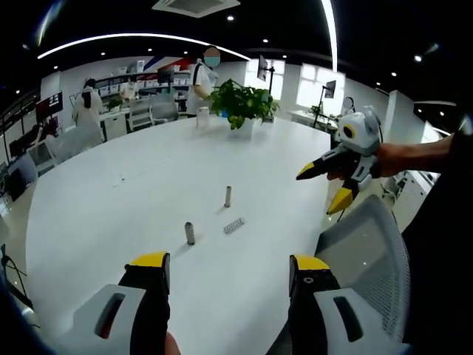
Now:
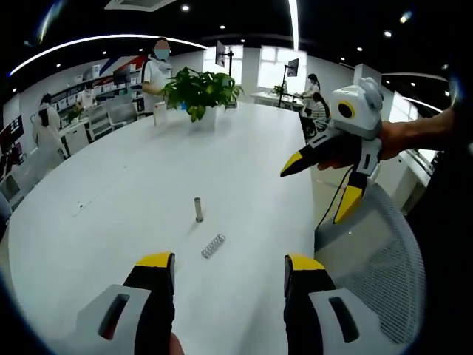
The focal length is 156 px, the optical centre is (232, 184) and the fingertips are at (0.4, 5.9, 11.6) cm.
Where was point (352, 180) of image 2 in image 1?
[346, 184]
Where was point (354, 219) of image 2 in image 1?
[353, 225]
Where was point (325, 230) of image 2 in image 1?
[328, 233]
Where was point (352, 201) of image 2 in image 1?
[342, 197]
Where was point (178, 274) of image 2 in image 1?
[199, 245]
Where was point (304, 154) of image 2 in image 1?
[316, 164]
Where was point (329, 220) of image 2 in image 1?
[334, 225]
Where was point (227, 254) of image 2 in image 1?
[245, 234]
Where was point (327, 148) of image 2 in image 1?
[334, 161]
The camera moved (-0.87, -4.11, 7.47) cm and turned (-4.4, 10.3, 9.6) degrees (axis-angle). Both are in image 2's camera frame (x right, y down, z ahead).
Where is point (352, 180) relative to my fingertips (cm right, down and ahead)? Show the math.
Same point in image 1: (346, 184)
Lens distortion: significant, but it mostly cancels in the depth
Without the rotation = (346, 184) rotated by (4.4, -10.3, -9.6) degrees = (306, 158)
Shift in x = 306 − 352 = -46 px
Pixels from centre = 306 − 232 = 74 px
Depth = (focal length × move right − pixels from centre × move ahead) / shift = (156 × (-0.87) − 74 × 7.47) / (-46) = (-135.72 − 552.78) / (-46) = -688.5 / (-46) = 15.0 cm
Right of the camera ≈ 14.7 cm
Down from the camera ≈ -0.4 cm
Offset = (right, down, depth) − fingertips = (14.7, -0.4, 15.0) − (0.4, 5.9, 11.6) = (14.3, -6.3, 3.4) cm
If I closed now, would that point be between the fingertips? no
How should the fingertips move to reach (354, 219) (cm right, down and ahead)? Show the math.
Same point in image 1: (353, 225)
Lens distortion: too large to triangulate
Estimated depth ≈ 22.6 cm
Right of the camera ≈ 23.2 cm
Down from the camera ≈ 6.6 cm
Offset = (right, down, depth) − fingertips = (23.2, 6.6, 22.6) − (0.4, 5.9, 11.6) = (22.8, 0.7, 11.0) cm
If I closed now, would that point be between the fingertips? no
